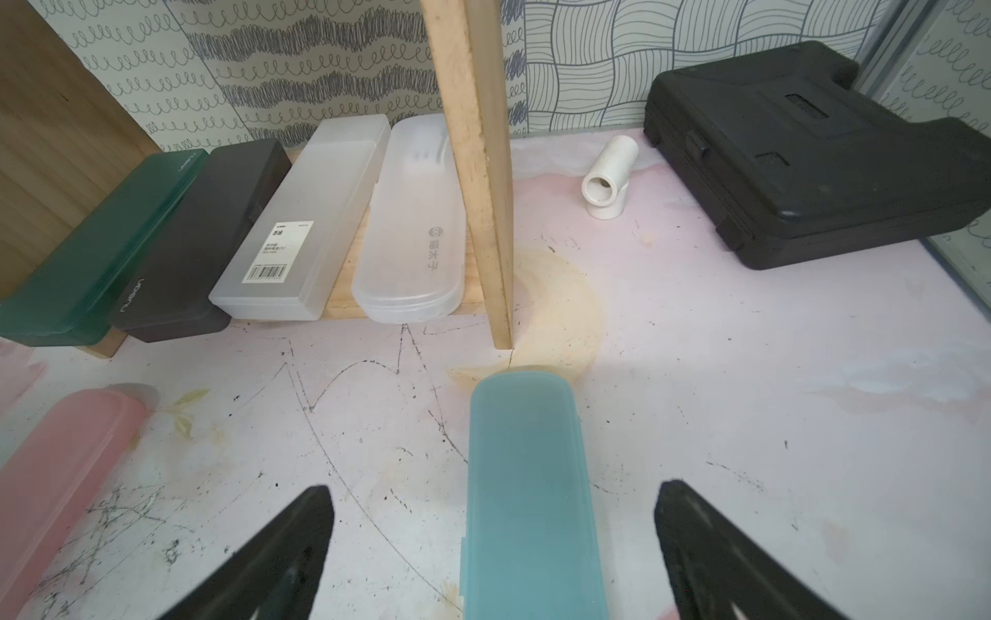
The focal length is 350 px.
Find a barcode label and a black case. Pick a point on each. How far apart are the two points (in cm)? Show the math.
Barcode label: pixel (300, 225), depth ~ 26.3 cm
Black case: pixel (204, 242), depth ~ 26.6 cm
Offset across the image ~ 7.6 cm
Depth offset = 26.6 - 26.3 = 0.3 cm
Total distance = sqrt(offset across the image**2 + depth offset**2) = sqrt(7.6**2 + 0.3**2) = 7.6 cm
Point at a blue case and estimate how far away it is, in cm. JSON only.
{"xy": [528, 483], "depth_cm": 21.4}
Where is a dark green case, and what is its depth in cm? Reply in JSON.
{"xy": [102, 252], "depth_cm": 27.4}
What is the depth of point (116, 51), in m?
0.45
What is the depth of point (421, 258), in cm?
23.8
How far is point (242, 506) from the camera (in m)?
0.24
